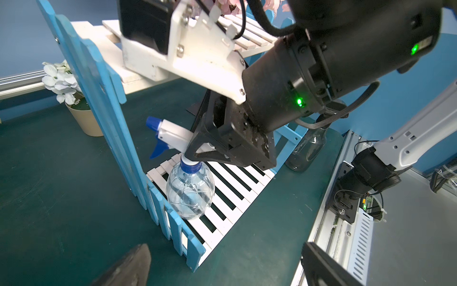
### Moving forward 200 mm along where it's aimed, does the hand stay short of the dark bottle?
yes

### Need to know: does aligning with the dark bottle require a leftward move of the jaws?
no

